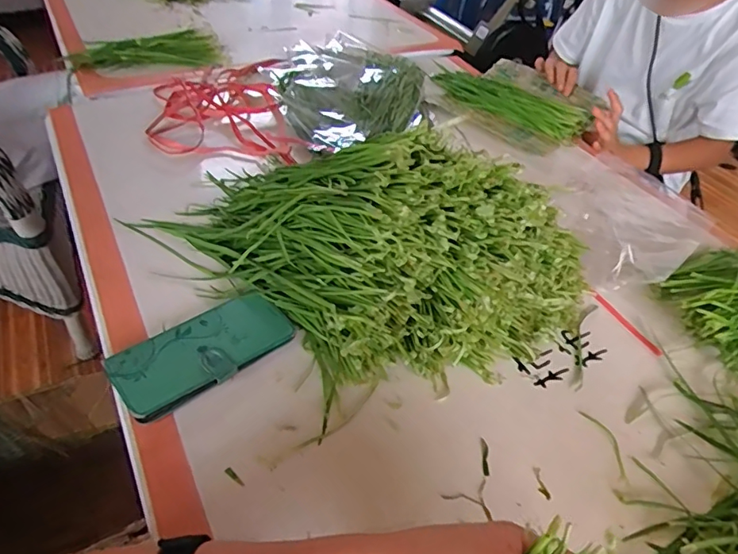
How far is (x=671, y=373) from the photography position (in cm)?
51.4

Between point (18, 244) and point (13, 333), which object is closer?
point (18, 244)

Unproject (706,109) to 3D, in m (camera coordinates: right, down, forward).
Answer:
(0.615, -0.306, 0.932)

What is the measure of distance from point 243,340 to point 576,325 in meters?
0.348

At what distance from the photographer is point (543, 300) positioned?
0.513m

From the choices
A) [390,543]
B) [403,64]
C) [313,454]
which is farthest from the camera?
[403,64]

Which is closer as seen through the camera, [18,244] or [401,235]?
[401,235]

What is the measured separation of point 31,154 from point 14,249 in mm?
198

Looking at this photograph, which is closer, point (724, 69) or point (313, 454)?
point (313, 454)

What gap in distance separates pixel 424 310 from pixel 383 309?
0.155 ft

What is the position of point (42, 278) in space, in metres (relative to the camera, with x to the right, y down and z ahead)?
(-0.703, 0.004, 1.102)

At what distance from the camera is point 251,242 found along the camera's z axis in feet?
1.784

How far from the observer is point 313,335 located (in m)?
0.512

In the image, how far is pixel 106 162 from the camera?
0.831m

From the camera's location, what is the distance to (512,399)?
48.5cm

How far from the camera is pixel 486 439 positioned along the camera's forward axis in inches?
17.62

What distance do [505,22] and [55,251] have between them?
123.4cm

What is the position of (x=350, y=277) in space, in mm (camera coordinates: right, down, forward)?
(-17, 0, 474)

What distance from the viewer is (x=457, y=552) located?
10.87 inches

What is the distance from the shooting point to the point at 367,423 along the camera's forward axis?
45.1 centimetres

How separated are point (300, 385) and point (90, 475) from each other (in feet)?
2.531

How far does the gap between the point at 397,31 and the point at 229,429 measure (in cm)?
105.9

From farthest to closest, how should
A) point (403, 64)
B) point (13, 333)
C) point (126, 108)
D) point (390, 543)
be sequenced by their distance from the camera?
point (13, 333)
point (403, 64)
point (126, 108)
point (390, 543)
